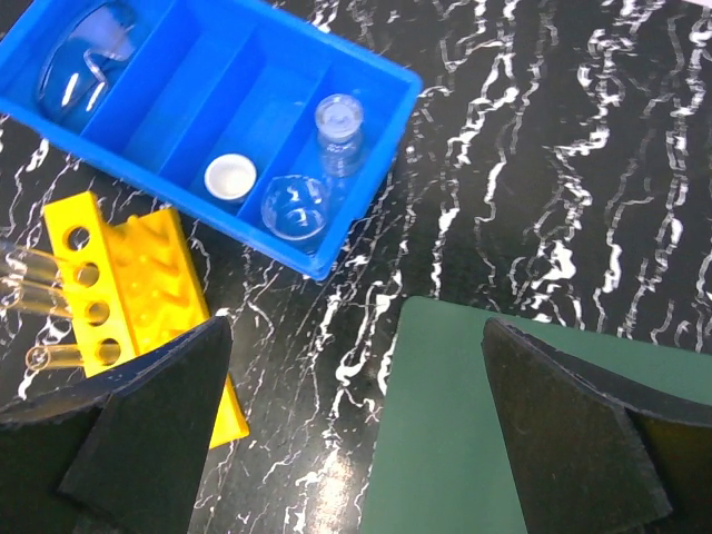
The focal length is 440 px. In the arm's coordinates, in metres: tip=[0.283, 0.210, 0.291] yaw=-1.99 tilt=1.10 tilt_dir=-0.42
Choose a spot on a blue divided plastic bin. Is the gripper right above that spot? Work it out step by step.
Blue divided plastic bin: pixel (228, 75)
Going straight down, the gripper lands at: (360, 356)
Offset right in the image: about -0.126 m
Offset up in the image: about 0.263 m
Image right, in the arm's axes = (cos(yaw), sin(yaw)) = (cos(-1.99), sin(-1.99)) = (-0.407, -0.913)
Image up, in the arm's axes = (-sin(yaw), cos(yaw)) = (0.913, -0.407)
Move = offset right * image right + offset up * image up = -0.126 * (-0.407, -0.913) + 0.263 * (0.913, -0.407) = (0.291, 0.008) m
Target = tip + move = (0.283, 0.210) + (0.291, 0.008) = (0.574, 0.218) m
Distance to move = sqrt(0.291^2 + 0.008^2) = 0.291 m
Lined up (within 0.02 m)? 0.291 >= 0.02, so no
